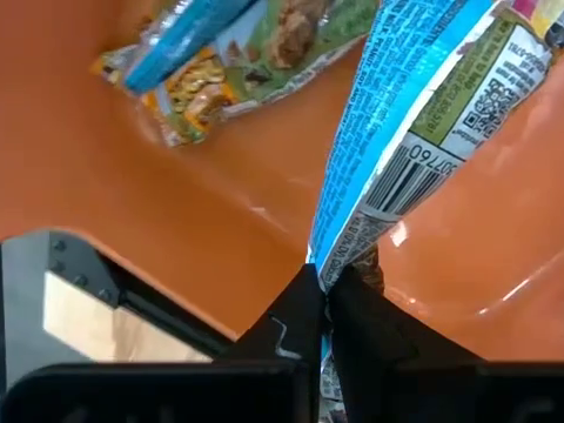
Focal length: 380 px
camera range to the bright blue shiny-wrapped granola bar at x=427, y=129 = 7.3 cm
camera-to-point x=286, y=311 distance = 7.4 cm
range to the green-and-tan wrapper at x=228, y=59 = 17.3 cm
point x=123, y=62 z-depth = 19.0 cm
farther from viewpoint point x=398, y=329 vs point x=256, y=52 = Point x=256, y=52
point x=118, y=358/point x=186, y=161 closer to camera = Point x=186, y=161
